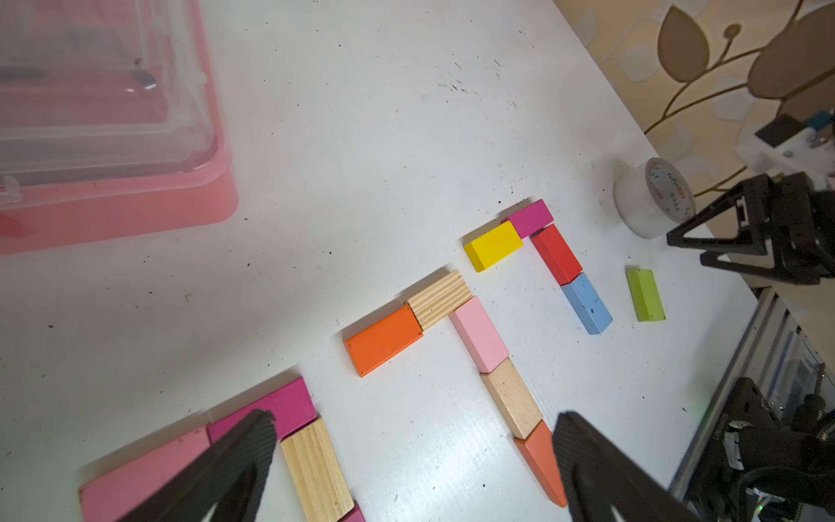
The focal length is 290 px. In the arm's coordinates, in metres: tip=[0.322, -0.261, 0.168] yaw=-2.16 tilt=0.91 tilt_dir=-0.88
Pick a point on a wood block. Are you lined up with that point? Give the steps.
Wood block: pixel (323, 492)
Where the gripper would land if it went straight down: (349, 404)
Gap right in the picture: about -0.015 m
Gap up in the picture: about -0.048 m
Picture right, in the arm's axes = (cos(yaw), sin(yaw)) = (cos(-2.16), sin(-2.16)) = (-0.556, -0.831)
Picture up, in the arm's axes = (-sin(yaw), cos(yaw)) = (0.831, -0.556)
Move = gap right * picture right + gap up * picture up = -0.015 * (-0.556, -0.831) + (-0.048) * (0.831, -0.556) = (-0.032, 0.039) m
New position = tip + move = (0.322, -0.261) + (-0.032, 0.039) = (0.290, -0.222) m
Distance to move = sqrt((-0.032)^2 + 0.039^2) = 0.050 m
Lined up (within 0.02 m)? 0.050 >= 0.02, so no
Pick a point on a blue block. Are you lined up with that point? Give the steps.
Blue block: pixel (581, 294)
Where the gripper would land if it went straight down: (349, 404)
Gap right in the picture: about 0.243 m
Gap up in the picture: about 0.100 m
Picture right, in the arm's axes = (cos(yaw), sin(yaw)) = (cos(-2.16), sin(-2.16)) = (-0.556, -0.831)
Picture up, in the arm's axes = (-sin(yaw), cos(yaw)) = (0.831, -0.556)
Move = gap right * picture right + gap up * picture up = 0.243 * (-0.556, -0.831) + 0.100 * (0.831, -0.556) = (-0.052, -0.258) m
New position = tip + move = (0.322, -0.261) + (-0.052, -0.258) = (0.270, -0.519) m
Distance to move = sqrt((-0.052)^2 + (-0.258)^2) = 0.263 m
Lined up (within 0.02 m)? 0.263 >= 0.02, so no
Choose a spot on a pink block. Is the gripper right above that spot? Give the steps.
Pink block: pixel (474, 325)
Where the gripper would land if it went straight down: (349, 404)
Gap right in the picture: about 0.104 m
Gap up in the picture: about 0.060 m
Picture right, in the arm's axes = (cos(yaw), sin(yaw)) = (cos(-2.16), sin(-2.16)) = (-0.556, -0.831)
Picture up, in the arm's axes = (-sin(yaw), cos(yaw)) = (0.831, -0.556)
Move = gap right * picture right + gap up * picture up = 0.104 * (-0.556, -0.831) + 0.060 * (0.831, -0.556) = (-0.008, -0.120) m
New position = tip + move = (0.322, -0.261) + (-0.008, -0.120) = (0.314, -0.381) m
Distance to move = sqrt((-0.008)^2 + (-0.120)^2) = 0.120 m
Lined up (within 0.02 m)? 0.120 >= 0.02, so no
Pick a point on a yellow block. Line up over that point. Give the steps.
Yellow block: pixel (491, 247)
Where the gripper would land if it went straight down: (349, 404)
Gap right in the picture: about 0.129 m
Gap up in the picture: about 0.135 m
Picture right, in the arm's axes = (cos(yaw), sin(yaw)) = (cos(-2.16), sin(-2.16)) = (-0.556, -0.831)
Picture up, in the arm's axes = (-sin(yaw), cos(yaw)) = (0.831, -0.556)
Move = gap right * picture right + gap up * picture up = 0.129 * (-0.556, -0.831) + 0.135 * (0.831, -0.556) = (0.040, -0.182) m
New position = tip + move = (0.322, -0.261) + (0.040, -0.182) = (0.362, -0.443) m
Distance to move = sqrt(0.040^2 + (-0.182)^2) = 0.186 m
Lined up before moving (within 0.02 m)? 0.186 >= 0.02, so no
